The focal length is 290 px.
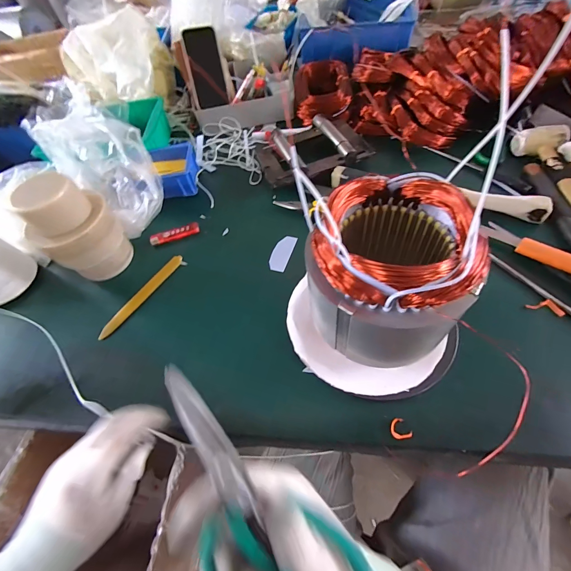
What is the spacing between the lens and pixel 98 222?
1.367 ft

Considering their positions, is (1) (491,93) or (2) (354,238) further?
(1) (491,93)

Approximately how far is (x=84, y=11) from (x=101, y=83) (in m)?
0.128

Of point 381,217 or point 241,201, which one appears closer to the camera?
point 381,217

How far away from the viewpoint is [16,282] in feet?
1.541

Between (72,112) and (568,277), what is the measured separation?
85.3 centimetres

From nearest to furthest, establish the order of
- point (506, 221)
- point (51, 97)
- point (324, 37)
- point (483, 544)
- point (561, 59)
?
point (483, 544) → point (506, 221) → point (561, 59) → point (51, 97) → point (324, 37)

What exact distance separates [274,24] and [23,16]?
2.554 feet

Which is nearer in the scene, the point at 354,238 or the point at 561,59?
the point at 354,238

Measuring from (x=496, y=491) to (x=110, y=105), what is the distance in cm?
101.1

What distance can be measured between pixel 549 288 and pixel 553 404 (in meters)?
0.150

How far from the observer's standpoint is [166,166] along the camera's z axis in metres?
0.565

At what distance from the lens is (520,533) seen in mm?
395

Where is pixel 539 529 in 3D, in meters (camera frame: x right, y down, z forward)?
(0.346, 0.333, 0.399)

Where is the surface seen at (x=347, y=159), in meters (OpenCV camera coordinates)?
(0.112, -0.226, 0.526)

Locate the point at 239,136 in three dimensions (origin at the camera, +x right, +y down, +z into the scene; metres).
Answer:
(-0.103, -0.336, 0.660)

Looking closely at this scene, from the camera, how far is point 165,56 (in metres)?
0.682

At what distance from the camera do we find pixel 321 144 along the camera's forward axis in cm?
59.3

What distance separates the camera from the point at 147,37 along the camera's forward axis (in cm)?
61.3

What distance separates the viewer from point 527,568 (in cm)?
37.4

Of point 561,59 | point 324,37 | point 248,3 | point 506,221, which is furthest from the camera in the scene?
point 248,3

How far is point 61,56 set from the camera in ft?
2.156
